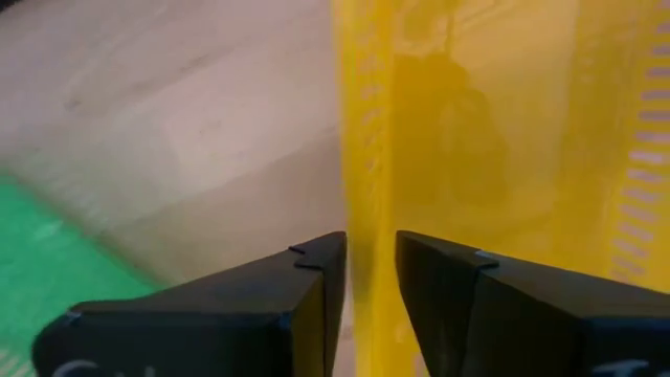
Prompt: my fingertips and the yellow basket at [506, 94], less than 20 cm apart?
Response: yes

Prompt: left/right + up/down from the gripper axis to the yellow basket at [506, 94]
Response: right by 4.8 cm, then up by 4.7 cm

